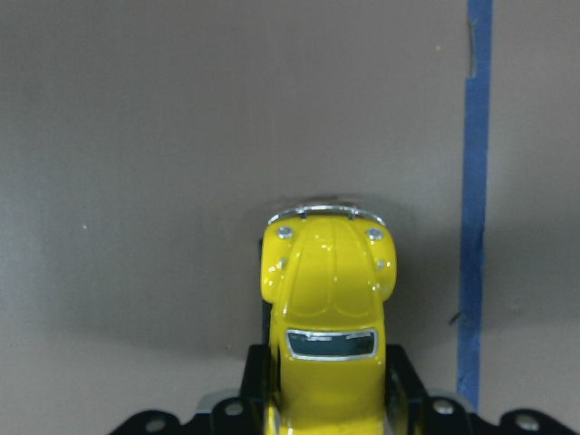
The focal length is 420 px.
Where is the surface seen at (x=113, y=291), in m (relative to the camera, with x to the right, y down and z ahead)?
(-0.071, 0.029, 0.165)

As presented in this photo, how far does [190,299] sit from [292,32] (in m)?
0.11

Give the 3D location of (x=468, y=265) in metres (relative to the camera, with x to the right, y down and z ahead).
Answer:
(0.073, 0.021, 0.175)

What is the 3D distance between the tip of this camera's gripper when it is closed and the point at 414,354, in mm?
44

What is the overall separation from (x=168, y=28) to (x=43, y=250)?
0.10m

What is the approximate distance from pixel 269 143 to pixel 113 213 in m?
0.07

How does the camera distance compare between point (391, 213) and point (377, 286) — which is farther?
point (391, 213)

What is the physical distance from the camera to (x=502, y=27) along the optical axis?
16.1cm

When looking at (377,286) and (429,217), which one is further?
(429,217)

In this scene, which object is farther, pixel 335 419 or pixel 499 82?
pixel 499 82

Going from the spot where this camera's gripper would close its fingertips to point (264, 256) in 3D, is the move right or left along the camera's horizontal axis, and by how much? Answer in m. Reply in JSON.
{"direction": "left", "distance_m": 0.022}

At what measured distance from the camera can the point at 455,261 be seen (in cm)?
17.4

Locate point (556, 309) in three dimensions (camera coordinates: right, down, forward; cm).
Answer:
(11.4, 4.0, 18.1)

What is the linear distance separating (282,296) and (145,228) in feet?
0.20

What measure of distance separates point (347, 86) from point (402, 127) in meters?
0.03

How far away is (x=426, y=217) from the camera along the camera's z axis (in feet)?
0.56

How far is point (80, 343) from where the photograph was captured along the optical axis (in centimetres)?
16.7

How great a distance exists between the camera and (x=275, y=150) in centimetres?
16.1

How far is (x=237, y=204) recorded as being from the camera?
0.535 ft

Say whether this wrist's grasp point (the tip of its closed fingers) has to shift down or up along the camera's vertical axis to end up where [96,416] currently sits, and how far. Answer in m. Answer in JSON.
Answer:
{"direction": "down", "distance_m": 0.024}

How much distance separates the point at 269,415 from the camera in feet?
0.45

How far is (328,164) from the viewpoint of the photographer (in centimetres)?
16.4

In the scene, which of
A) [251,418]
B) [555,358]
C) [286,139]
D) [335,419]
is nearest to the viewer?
[251,418]

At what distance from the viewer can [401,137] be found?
0.539 feet

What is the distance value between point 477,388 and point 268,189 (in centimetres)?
12.6

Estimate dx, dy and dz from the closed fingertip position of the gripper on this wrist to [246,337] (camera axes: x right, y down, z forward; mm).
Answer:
(-32, -9, 11)

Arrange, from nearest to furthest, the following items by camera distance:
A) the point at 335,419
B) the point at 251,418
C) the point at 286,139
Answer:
the point at 251,418 → the point at 335,419 → the point at 286,139
